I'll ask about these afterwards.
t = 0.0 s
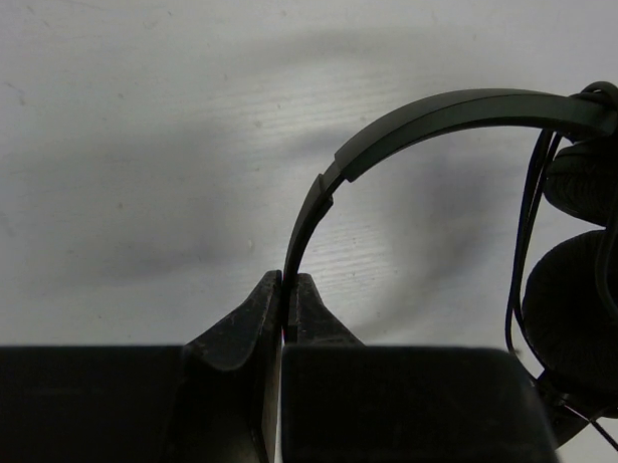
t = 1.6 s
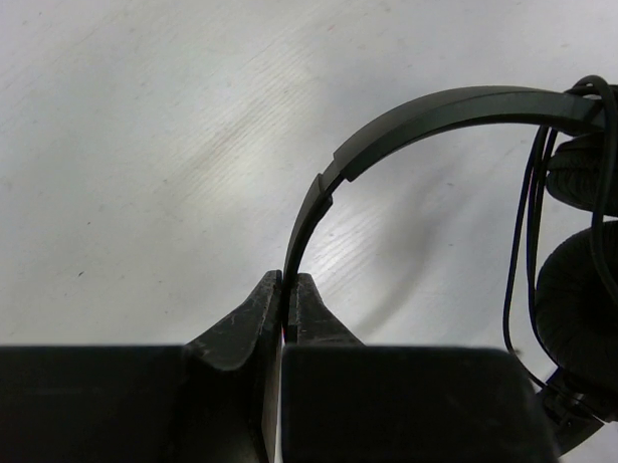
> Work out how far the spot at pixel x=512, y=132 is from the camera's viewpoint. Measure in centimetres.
Estimated at 28.0cm.
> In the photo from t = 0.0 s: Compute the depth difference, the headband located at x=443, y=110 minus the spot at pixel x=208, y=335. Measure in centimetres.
I'd say 2.0cm.
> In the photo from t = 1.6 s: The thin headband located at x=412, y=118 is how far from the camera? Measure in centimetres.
10.6cm from the camera.
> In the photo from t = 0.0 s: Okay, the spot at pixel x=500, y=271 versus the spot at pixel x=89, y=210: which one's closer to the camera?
The spot at pixel x=89, y=210, I think.
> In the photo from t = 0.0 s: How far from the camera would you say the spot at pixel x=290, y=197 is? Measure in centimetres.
Looks like 21.6cm.
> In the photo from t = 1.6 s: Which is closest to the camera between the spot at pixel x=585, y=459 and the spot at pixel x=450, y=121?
Looks like the spot at pixel x=450, y=121.
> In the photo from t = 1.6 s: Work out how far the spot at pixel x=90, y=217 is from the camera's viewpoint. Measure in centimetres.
That's 23.7cm.
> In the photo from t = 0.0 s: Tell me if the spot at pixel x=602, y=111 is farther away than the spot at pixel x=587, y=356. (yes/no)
no
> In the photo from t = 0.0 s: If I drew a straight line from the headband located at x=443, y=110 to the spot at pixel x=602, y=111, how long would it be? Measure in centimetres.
4.6cm
